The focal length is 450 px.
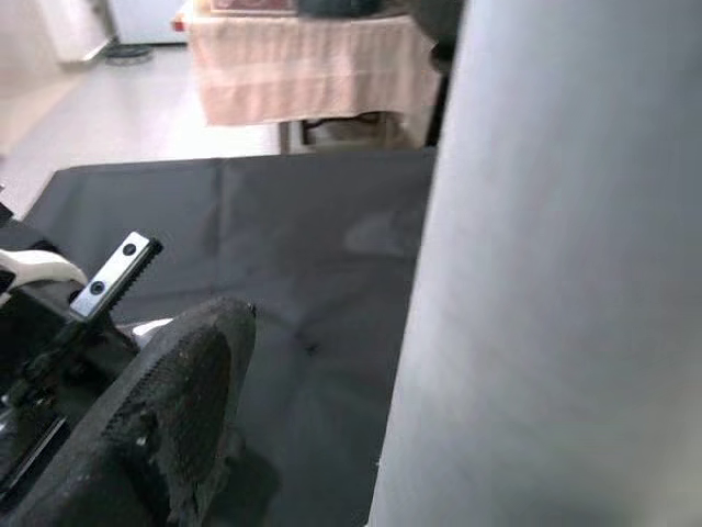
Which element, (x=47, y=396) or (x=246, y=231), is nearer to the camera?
(x=47, y=396)

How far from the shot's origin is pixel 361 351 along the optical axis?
10.11 inches

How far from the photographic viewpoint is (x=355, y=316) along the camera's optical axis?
277mm

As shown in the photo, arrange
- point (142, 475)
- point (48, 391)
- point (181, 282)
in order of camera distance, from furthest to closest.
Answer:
1. point (181, 282)
2. point (48, 391)
3. point (142, 475)

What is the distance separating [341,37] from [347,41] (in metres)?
0.011

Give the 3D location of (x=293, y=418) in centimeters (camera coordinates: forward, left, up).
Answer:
(22.5, 2.8, -8.1)

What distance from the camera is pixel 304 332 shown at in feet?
0.878

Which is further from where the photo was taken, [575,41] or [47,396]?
[47,396]

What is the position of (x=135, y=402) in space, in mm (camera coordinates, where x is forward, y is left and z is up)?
(63, 30, -20)

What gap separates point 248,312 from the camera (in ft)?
0.315

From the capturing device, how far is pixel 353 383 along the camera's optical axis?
241 millimetres

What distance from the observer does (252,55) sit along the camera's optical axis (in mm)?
691

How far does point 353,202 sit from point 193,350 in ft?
0.993

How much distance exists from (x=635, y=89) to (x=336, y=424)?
21.1 cm

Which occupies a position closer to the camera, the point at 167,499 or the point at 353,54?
the point at 167,499

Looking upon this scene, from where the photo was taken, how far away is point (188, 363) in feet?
0.235

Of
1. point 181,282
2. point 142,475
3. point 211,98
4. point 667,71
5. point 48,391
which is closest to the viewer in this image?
point 667,71

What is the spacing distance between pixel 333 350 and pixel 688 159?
0.233 metres

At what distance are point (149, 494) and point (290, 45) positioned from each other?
73.7 centimetres

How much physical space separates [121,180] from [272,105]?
1.360 feet

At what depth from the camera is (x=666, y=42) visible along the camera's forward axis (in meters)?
0.038

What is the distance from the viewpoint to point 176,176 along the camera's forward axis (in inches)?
15.39

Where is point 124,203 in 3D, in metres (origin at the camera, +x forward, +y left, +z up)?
(0.363, 0.183, 0.044)
